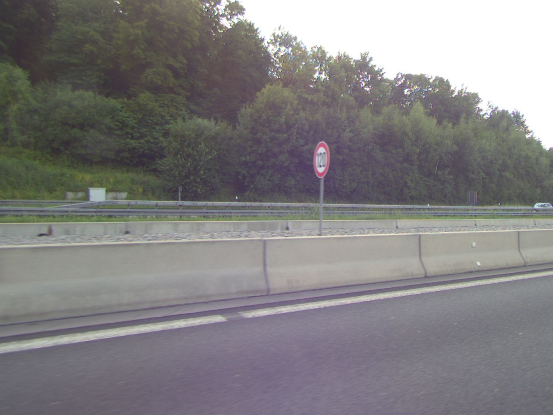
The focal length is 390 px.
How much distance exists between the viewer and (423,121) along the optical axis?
52360mm

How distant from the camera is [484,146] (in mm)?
60158

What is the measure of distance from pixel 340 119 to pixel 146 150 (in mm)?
22346

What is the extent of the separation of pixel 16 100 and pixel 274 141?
79.9 ft

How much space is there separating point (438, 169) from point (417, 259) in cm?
5179

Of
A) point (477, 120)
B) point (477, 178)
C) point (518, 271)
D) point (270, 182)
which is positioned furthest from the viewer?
point (477, 120)

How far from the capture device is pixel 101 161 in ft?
142

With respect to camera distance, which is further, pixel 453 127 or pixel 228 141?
pixel 453 127

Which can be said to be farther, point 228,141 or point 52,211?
point 228,141

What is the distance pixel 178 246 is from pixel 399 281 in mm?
4004

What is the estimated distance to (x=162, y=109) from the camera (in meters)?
45.6

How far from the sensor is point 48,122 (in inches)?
1552

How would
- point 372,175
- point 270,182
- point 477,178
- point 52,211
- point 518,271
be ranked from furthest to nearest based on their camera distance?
point 477,178, point 372,175, point 270,182, point 52,211, point 518,271

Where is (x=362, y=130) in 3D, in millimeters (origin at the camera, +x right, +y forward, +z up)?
(10534, 46577, 9019)

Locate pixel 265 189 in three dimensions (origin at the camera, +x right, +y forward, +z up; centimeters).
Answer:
(-107, 4280, 193)

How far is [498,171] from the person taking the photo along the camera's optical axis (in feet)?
206

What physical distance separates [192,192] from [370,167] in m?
25.1

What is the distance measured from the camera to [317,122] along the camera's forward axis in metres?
43.0

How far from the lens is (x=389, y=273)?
7372mm

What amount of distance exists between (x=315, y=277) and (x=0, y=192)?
32.5m

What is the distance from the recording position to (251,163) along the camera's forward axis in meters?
42.3

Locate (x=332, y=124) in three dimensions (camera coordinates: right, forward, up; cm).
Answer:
(659, 4491, 928)

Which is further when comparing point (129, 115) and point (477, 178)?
point (477, 178)
